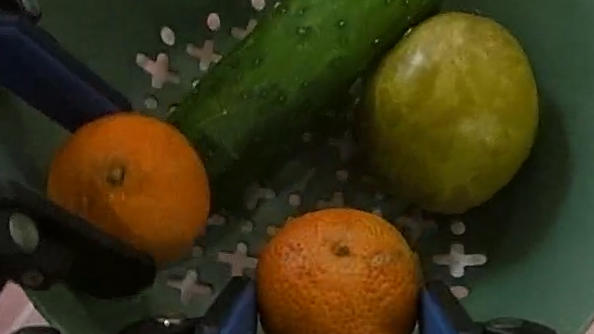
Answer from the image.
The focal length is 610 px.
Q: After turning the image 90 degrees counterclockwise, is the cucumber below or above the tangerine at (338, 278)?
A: below
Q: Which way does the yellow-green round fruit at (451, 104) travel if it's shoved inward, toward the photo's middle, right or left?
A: left
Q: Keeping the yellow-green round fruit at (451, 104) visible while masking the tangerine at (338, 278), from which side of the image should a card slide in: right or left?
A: left
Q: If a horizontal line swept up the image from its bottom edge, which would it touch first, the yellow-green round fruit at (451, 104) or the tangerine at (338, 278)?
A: the tangerine
